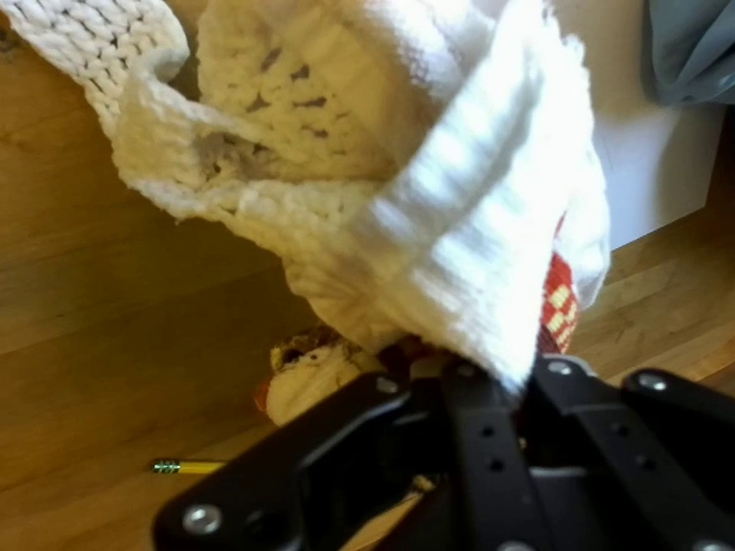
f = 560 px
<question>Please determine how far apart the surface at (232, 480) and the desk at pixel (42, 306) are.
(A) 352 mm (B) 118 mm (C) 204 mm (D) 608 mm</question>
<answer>C</answer>
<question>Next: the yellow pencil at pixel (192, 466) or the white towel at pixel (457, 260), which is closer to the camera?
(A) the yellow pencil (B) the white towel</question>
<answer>B</answer>
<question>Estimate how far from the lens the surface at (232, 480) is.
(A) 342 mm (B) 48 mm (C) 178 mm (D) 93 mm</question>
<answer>D</answer>
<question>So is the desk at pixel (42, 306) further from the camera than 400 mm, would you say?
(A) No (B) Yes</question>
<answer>A</answer>
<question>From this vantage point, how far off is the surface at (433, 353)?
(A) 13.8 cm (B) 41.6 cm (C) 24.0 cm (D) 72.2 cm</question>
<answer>A</answer>
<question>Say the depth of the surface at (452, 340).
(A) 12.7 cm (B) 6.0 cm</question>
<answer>A</answer>
